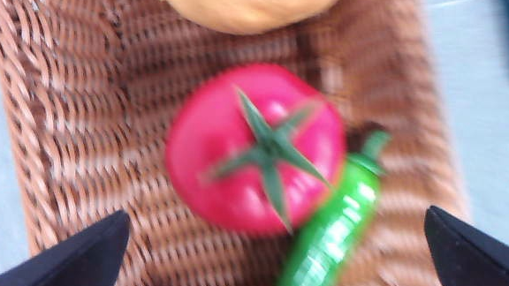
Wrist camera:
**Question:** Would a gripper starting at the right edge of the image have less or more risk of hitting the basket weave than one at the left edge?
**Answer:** less

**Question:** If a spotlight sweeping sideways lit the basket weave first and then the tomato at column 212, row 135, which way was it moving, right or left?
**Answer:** right

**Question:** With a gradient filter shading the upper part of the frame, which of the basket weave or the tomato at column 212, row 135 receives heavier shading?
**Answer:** the basket weave

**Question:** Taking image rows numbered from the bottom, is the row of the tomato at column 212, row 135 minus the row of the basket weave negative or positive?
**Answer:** negative

